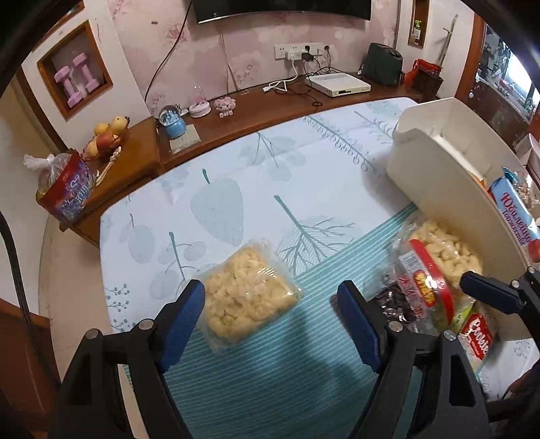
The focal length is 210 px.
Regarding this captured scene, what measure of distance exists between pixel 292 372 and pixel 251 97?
1.12 m

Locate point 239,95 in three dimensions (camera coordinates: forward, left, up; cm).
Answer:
(93.2, 15.7, 70.9)

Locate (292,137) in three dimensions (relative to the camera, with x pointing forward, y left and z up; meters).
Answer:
(0.268, -0.033, 0.128)

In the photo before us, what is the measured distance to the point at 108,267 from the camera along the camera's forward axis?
193 millimetres

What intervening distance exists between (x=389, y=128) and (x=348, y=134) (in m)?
0.09

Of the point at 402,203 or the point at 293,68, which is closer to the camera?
the point at 402,203

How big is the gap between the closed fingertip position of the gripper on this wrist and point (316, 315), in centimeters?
6.1

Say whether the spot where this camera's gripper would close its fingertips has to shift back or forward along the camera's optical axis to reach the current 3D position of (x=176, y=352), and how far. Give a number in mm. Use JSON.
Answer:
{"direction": "back", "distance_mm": 62}

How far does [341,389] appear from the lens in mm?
126

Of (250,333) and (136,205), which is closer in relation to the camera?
(250,333)

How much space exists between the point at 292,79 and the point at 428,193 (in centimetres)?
117.3

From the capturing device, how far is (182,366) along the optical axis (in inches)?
5.63

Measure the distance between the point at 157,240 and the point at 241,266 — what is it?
115 millimetres

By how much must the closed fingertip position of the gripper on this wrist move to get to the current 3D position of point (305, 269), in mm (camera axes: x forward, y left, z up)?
(49, -33, -1)

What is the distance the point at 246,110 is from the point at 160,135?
41.1cm

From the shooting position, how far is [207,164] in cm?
25.4

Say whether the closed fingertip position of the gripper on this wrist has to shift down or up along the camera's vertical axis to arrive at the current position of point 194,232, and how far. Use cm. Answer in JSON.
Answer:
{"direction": "up", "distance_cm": 3.1}

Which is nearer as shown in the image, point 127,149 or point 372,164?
point 372,164

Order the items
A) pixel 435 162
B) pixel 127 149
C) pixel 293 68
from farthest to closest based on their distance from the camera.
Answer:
pixel 293 68 > pixel 127 149 > pixel 435 162

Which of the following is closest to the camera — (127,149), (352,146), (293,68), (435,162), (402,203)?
(435,162)

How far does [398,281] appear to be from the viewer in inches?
5.45

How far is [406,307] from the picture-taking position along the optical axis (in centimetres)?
12.8

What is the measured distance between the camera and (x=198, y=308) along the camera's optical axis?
0.10 meters

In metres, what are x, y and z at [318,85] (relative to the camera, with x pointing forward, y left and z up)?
(0.896, -0.263, 0.766)

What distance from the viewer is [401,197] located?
0.679 feet

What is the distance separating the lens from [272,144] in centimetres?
26.3

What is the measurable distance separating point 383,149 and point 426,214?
0.384 feet
